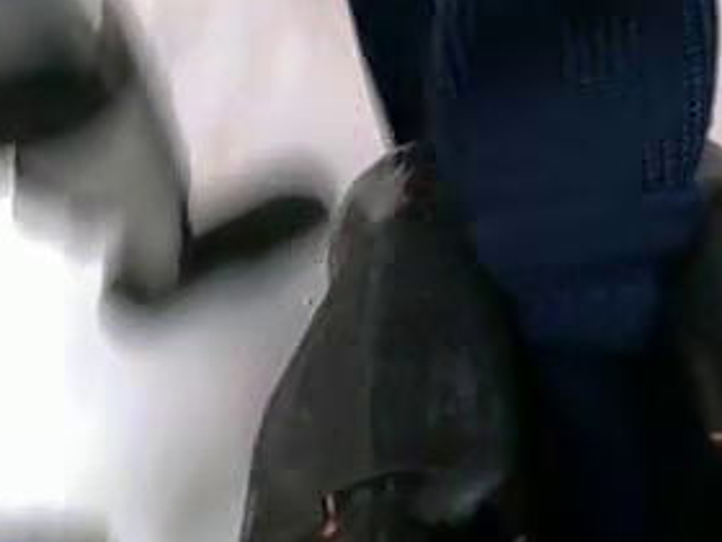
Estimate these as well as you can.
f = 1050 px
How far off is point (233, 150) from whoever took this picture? 87.1cm
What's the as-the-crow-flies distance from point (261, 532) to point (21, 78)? 42.6cm
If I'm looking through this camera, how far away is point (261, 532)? 6.3cm
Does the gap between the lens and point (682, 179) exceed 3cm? yes
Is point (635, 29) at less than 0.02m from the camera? no
